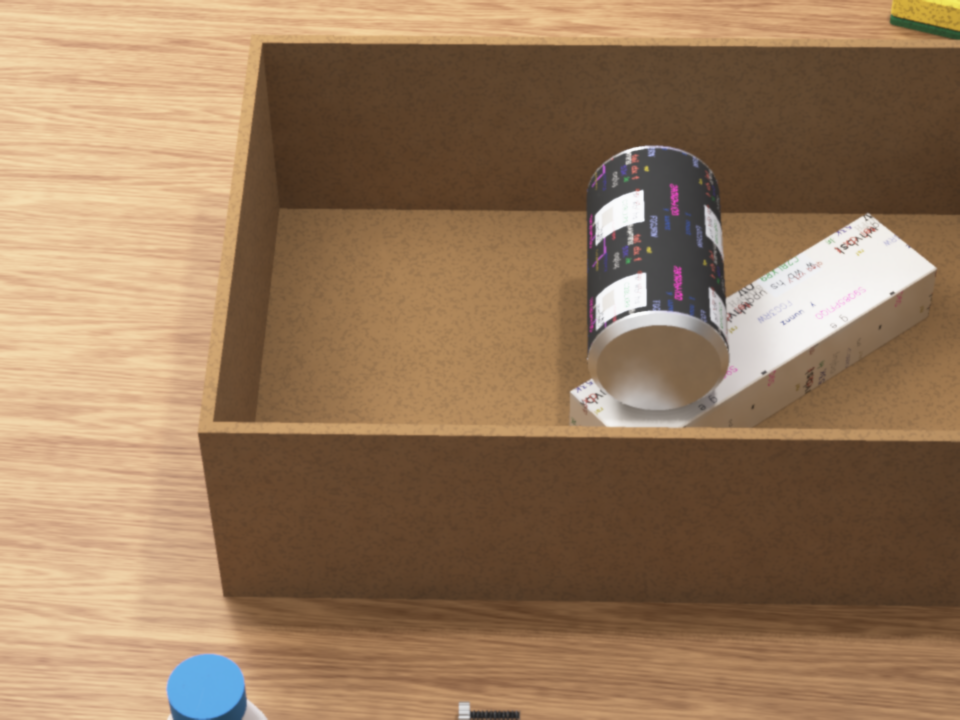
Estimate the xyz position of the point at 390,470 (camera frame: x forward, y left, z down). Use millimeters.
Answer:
(1050, 39, 48)

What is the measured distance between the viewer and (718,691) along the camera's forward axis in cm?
108.6

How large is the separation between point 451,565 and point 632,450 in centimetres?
11.6

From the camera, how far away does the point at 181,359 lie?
1.223 metres

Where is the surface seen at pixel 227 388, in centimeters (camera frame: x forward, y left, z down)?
(108.5, 11.4, 1.3)

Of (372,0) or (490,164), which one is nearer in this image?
(490,164)

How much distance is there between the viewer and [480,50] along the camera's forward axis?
120.3 cm

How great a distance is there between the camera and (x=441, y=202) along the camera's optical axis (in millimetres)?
1283

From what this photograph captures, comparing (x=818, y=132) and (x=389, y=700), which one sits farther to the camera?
(x=818, y=132)

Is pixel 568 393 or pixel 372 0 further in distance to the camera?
pixel 372 0

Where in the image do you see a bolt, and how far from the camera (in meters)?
(484,715), 1.070 meters

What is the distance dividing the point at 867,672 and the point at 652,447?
15.7 centimetres

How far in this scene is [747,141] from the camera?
124.5 centimetres

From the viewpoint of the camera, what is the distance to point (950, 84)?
47.70 inches

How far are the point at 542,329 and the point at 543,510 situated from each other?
181 millimetres

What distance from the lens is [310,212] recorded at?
128.8 cm

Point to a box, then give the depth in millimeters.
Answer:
[795,330], 1177 millimeters

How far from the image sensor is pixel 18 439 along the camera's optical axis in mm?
1189

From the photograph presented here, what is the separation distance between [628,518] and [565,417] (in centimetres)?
12.8
